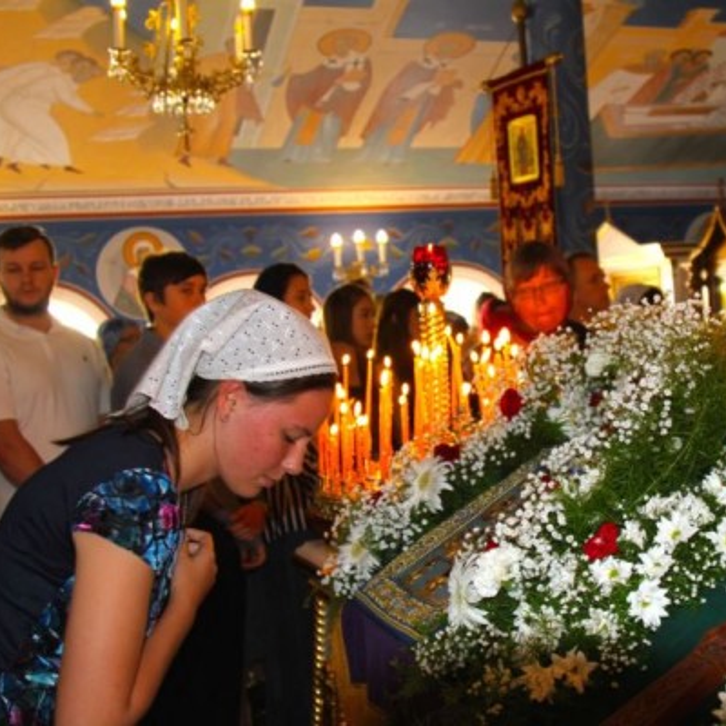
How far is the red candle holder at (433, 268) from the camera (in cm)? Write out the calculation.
Endpoints: (430, 242), (430, 300)
Actual size ≈ 18.9 cm
Size in pixels = 300 − 242 = 58 px
Focal length ≈ 1370 px
Depth = focal length × actual size / size in pixels = 1370 × 18.9 / 58 = 446.4 cm
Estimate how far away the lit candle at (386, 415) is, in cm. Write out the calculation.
Endpoints: (386, 358), (384, 473)
Actual size ≈ 38.8 cm
Size in pixels = √((386 − 384)² + (473 − 358)²) = 115 px
Depth = focal length × actual size / size in pixels = 1370 × 38.8 / 115 = 462.2 cm
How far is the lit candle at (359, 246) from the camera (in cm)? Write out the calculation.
Endpoints: (357, 229), (363, 264)
Actual size ≈ 35.6 cm
Size in pixels = √((363 − 357)² + (264 − 229)²) = 36 px
Depth = focal length × actual size / size in pixels = 1370 × 35.6 / 36 = 1354.8 cm
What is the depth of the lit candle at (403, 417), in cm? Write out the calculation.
Endpoints: (403, 382), (404, 445)
Actual size ≈ 20.5 cm
Size in pixels = √((404 − 403)² + (445 − 382)²) = 63 px
Depth = focal length × actual size / size in pixels = 1370 × 20.5 / 63 = 445.8 cm
